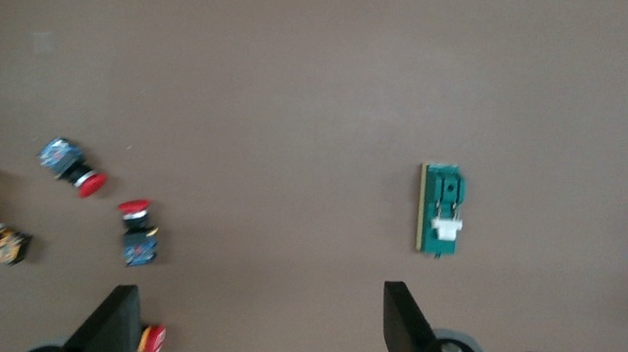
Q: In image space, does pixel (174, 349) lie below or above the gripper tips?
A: Pixel (174, 349) appears below the gripper tips in the image.
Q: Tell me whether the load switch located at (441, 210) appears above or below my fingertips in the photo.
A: In the photo, the load switch located at (441, 210) is above the fingertips.
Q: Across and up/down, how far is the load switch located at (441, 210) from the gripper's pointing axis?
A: To line the gripper up with the load switch located at (441, 210) in its own frame, it should move 208 mm to the right and 68 mm down.
